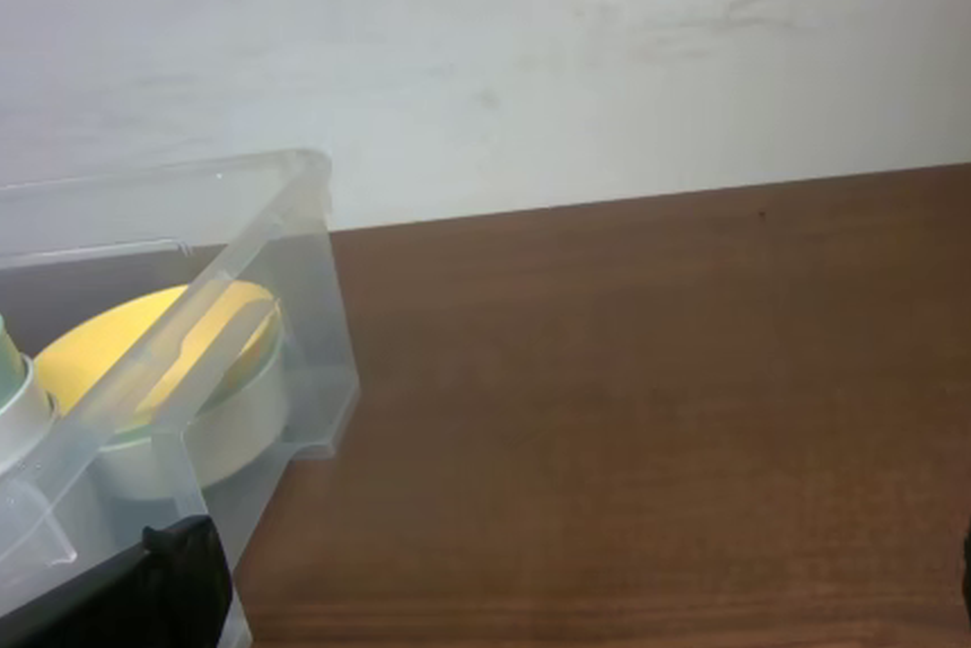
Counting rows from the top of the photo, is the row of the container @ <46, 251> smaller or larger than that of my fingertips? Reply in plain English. The row number is smaller for the container @ <46, 251>.
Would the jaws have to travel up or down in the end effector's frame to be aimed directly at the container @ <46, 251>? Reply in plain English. To aim directly at the container @ <46, 251>, the end effector must shift, in its own frame, down.
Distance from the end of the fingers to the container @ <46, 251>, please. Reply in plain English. From the fingertips, the distance to the container @ <46, 251> comes to 433 mm.
